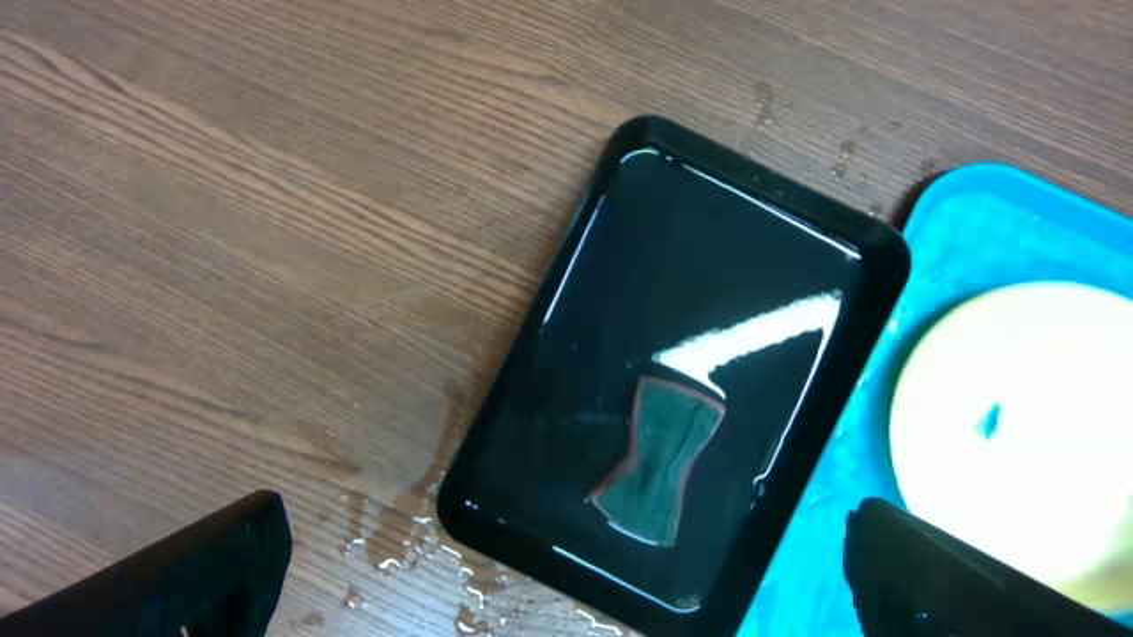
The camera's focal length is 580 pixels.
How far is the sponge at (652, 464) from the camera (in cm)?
36.6
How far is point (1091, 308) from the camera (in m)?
0.353
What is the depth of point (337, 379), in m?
0.370
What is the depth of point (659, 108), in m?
0.368
